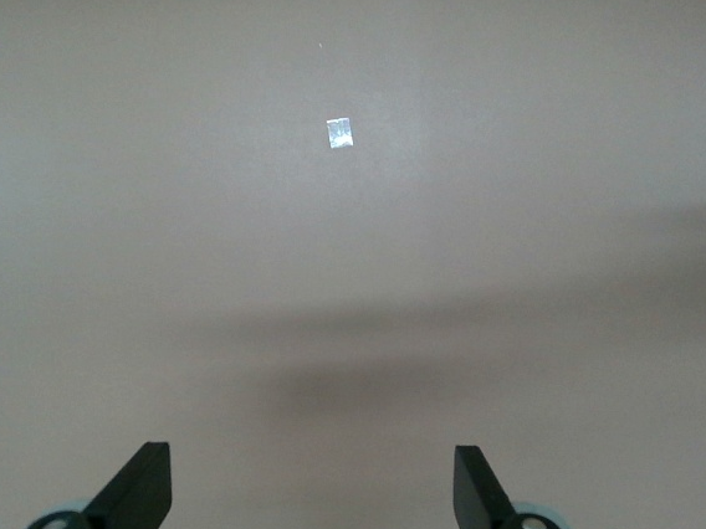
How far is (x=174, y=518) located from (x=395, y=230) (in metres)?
0.440

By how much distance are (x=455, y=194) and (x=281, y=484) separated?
397 millimetres

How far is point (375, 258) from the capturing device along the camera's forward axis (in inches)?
21.22

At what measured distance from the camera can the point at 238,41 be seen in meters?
0.514

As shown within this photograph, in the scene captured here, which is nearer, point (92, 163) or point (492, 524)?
point (492, 524)

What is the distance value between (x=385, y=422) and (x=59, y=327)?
39.7cm

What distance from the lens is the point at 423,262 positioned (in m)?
0.539

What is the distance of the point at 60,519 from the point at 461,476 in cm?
10.3

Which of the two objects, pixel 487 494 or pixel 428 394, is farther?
pixel 428 394

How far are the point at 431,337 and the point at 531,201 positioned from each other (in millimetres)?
185

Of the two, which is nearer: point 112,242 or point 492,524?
point 492,524

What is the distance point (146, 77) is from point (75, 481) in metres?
0.484

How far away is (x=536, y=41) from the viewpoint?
51.2 centimetres

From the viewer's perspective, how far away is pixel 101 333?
0.551m

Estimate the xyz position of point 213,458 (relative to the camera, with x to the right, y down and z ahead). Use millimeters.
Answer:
(-167, 233, 567)

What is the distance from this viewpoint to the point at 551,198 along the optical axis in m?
0.530

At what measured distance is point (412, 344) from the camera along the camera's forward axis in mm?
549

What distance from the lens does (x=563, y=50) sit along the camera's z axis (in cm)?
51.3

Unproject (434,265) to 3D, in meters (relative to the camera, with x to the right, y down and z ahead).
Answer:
(0.091, 0.001, 0.539)

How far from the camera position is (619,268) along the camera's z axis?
538 millimetres

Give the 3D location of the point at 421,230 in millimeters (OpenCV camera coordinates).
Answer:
(76, -37, 535)
